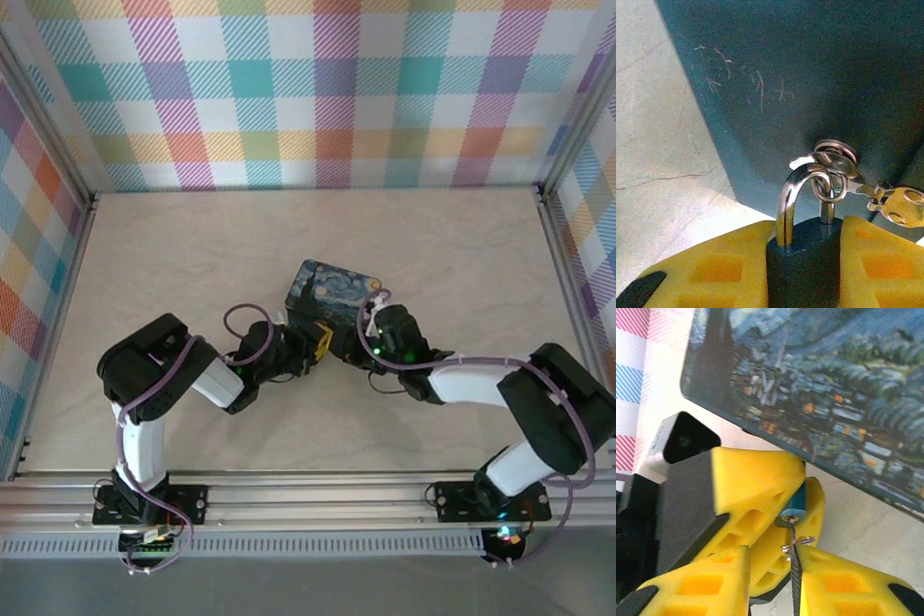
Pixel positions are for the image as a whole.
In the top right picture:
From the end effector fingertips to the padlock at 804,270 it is 0.9 inches.
